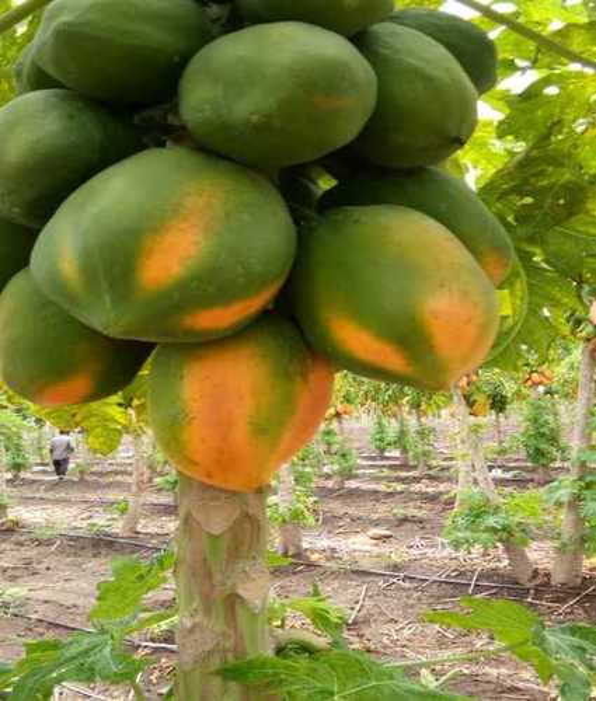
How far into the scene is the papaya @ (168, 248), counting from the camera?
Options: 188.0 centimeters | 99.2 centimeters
99.2 centimeters
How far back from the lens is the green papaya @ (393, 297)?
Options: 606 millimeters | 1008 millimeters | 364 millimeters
1008 millimeters
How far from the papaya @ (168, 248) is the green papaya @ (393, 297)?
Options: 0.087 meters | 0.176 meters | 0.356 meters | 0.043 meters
0.176 meters
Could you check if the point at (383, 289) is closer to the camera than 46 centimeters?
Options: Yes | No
No
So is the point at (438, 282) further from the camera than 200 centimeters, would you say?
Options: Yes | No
No
